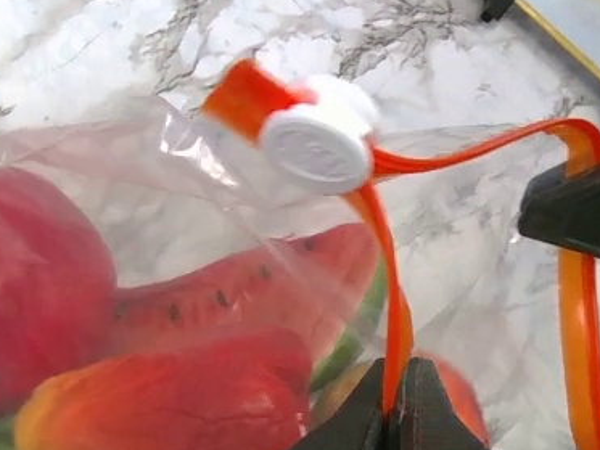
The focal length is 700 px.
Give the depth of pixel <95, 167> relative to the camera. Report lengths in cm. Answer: approx. 40.3 cm
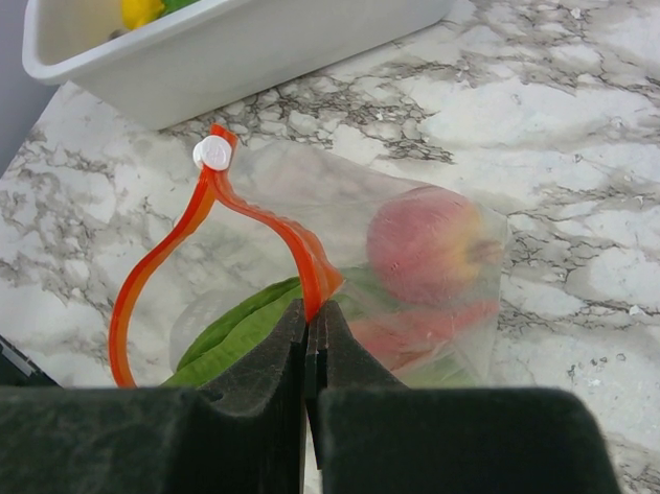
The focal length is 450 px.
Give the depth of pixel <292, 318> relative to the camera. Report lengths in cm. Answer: approx. 12.0 cm
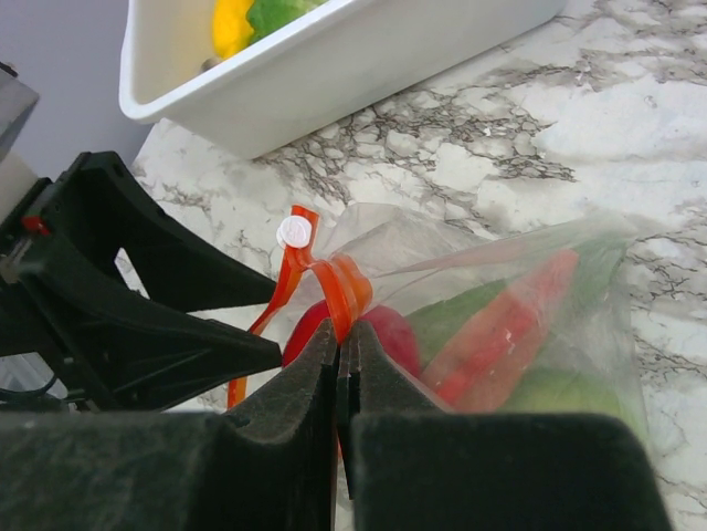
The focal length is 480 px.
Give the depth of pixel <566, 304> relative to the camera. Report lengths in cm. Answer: approx. 32.5 cm
